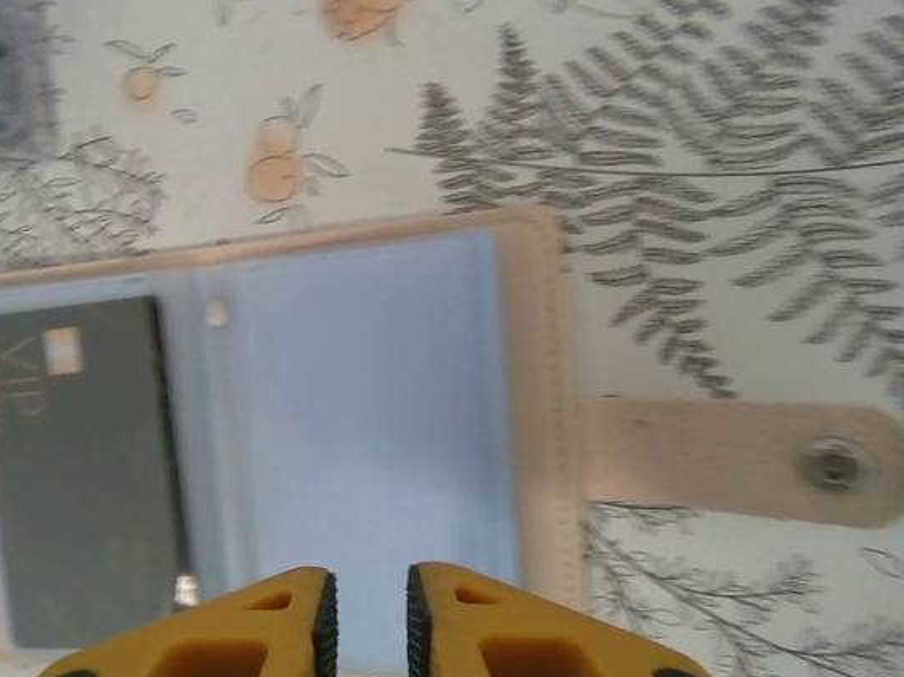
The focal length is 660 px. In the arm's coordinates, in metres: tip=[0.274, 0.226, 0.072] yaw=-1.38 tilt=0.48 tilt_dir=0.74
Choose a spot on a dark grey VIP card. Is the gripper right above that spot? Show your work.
Dark grey VIP card: pixel (83, 463)
Spot straight below the gripper: (436, 500)
Gap right in the picture ~ -0.088 m
Gap up in the picture ~ 0.005 m
Picture right, in the arm's axes = (cos(yaw), sin(yaw)) = (cos(-1.38), sin(-1.38)) = (0.190, -0.982)
Picture up, in the arm's axes = (-sin(yaw), cos(yaw)) = (0.982, 0.190)
Move = gap right * picture right + gap up * picture up = -0.088 * (0.190, -0.982) + 0.005 * (0.982, 0.190) = (-0.012, 0.087) m
Target = tip + move = (0.274, 0.226) + (-0.012, 0.087) = (0.262, 0.313) m
Distance to move = sqrt((-0.012)**2 + 0.087**2) = 0.088 m
Lined up (within 0.02 m)? 0.088 >= 0.02, so no
